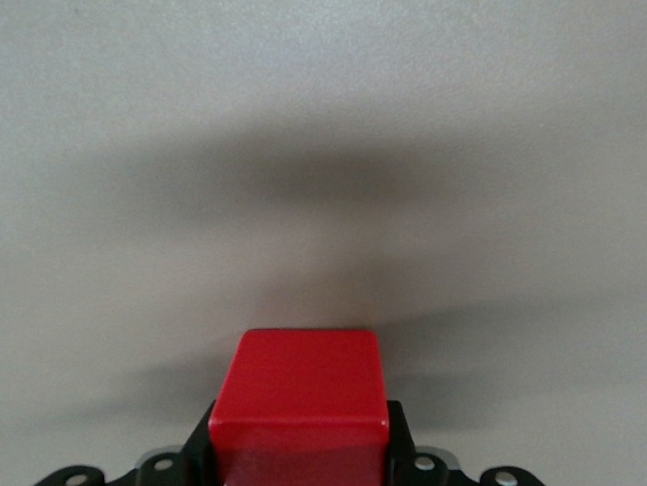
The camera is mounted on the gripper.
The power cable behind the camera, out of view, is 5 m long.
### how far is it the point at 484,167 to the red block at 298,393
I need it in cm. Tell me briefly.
About 9.4 cm apart.

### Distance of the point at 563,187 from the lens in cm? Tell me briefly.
It's roughly 14.9 cm from the lens.

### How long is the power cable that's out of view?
It's 5 m long.

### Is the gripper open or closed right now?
I can't tell for sure, because the blocky object at the bottom hides where the jaws would meet.

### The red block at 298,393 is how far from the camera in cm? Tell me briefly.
Looks like 13.2 cm.

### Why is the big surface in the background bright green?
The surface isn't bright green; it's a plain greyish colour.

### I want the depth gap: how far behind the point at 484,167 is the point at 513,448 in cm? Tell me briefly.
About 4.4 cm further away.

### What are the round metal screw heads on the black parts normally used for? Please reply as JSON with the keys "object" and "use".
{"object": "screw", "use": "fastening parts together"}

